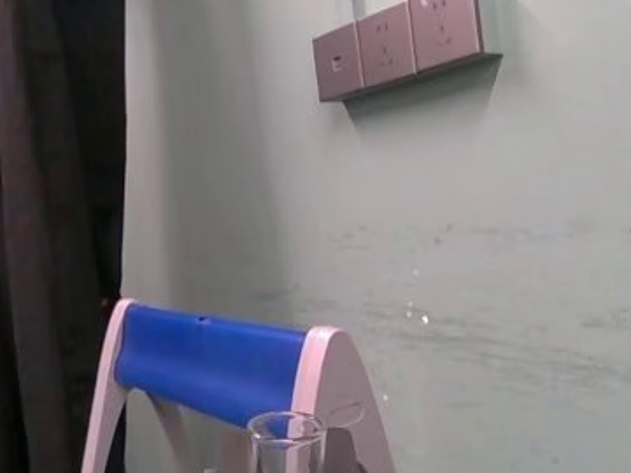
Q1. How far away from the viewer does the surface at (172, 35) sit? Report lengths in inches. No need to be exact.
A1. The surface at (172, 35) sits about 50 inches away.

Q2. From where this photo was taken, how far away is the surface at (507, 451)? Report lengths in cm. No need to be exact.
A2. It's 79 centimeters away.

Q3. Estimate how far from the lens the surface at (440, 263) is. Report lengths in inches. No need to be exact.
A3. It's about 33 inches away.

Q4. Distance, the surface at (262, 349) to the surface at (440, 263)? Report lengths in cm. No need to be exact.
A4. About 42 centimeters, straight-line.

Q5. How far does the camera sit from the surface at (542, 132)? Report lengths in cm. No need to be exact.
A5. Its depth is about 72 centimeters.

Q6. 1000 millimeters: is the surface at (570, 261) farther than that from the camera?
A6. no

